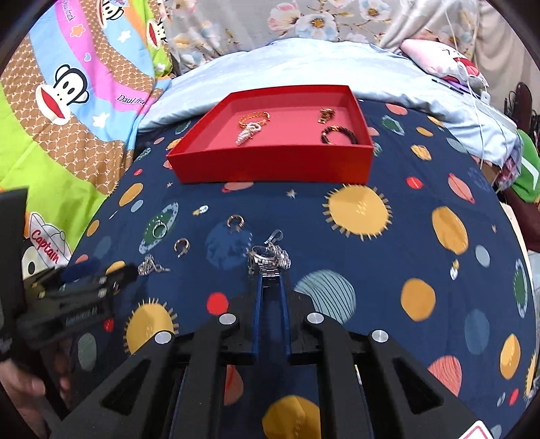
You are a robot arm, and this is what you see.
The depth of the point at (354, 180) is 8.2 inches.
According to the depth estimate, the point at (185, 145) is 10.4 inches from the camera.
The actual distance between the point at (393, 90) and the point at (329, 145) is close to 13.4 inches.
